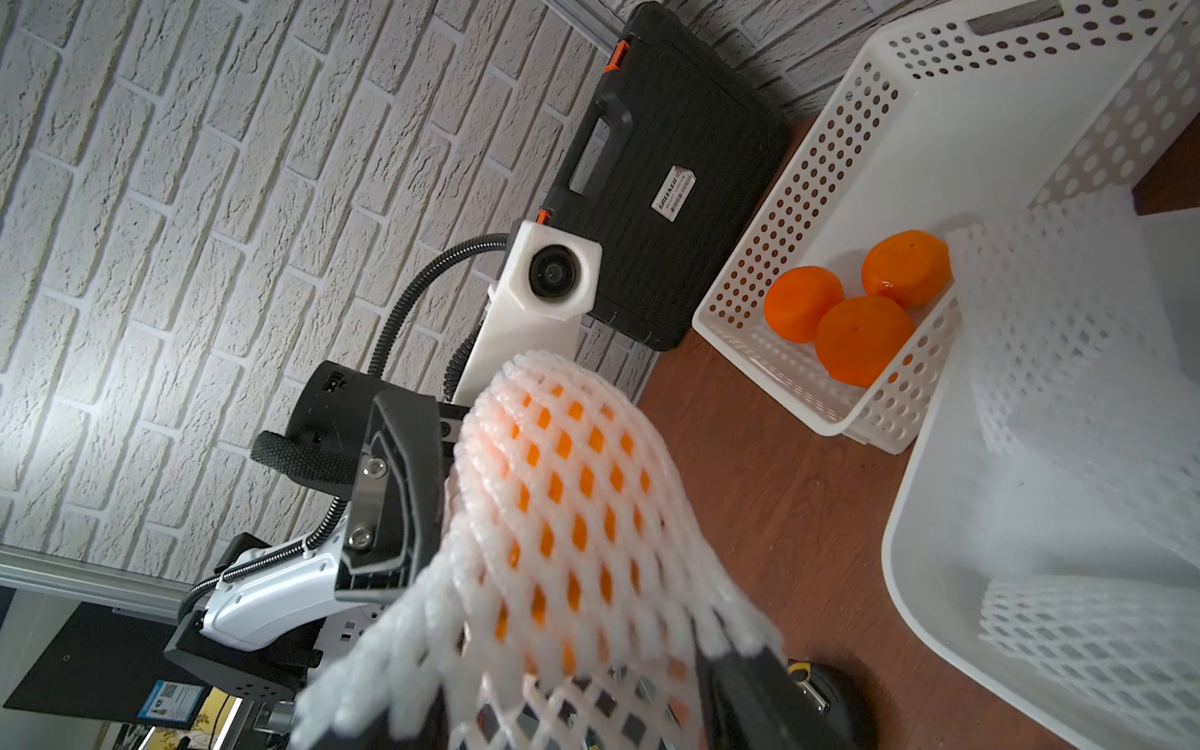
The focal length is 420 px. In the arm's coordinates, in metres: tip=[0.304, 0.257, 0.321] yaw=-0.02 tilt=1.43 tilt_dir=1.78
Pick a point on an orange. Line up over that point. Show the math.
Orange: at (802, 295)
Going straight down, the gripper lands at: (1073, 736)
Offset right in the picture ~ 0.005 m (as if seen from straight overhead; perspective puts the point's pixel left of the landing spot)
Offset up in the picture ~ 0.314 m
Picture right, in the arm's axes = (cos(yaw), sin(yaw)) = (cos(-0.02), sin(-0.02)) = (1.000, -0.020)
Picture up, in the arm's axes = (-sin(yaw), cos(yaw)) = (0.020, 1.000)
Move = offset right * picture right + offset up * picture up = 0.005 * (1.000, -0.020) + 0.314 * (0.020, 1.000) = (0.011, 0.314) m
New position = tip + move = (0.304, 0.257) + (0.011, 0.314) = (0.315, 0.571) m
Distance to move = sqrt(0.011**2 + 0.314**2) = 0.314 m
Lined up already (within 0.02 m)? 0.314 >= 0.02, so no
